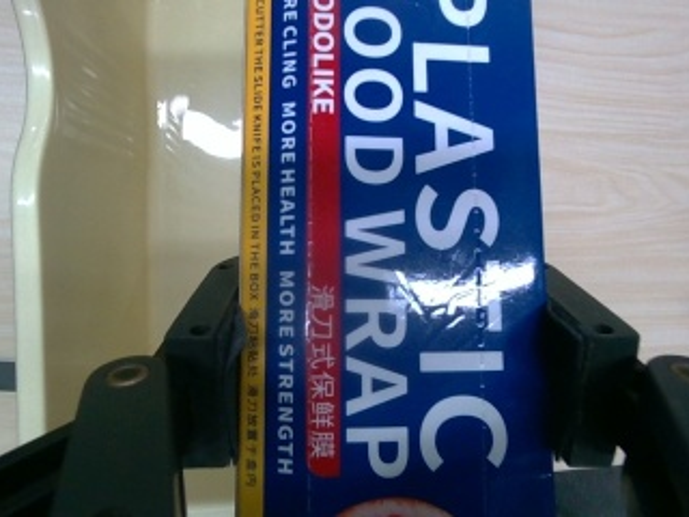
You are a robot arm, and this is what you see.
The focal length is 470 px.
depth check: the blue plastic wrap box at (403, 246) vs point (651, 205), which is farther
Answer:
point (651, 205)
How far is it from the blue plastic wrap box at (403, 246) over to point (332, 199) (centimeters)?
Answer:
approx. 1.5 cm
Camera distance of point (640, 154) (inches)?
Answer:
approx. 15.5 in
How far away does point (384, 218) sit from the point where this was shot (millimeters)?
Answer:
approx. 84 mm
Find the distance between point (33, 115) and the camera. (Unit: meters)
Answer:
approx. 0.178 m
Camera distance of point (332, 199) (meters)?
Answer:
approx. 0.084 m
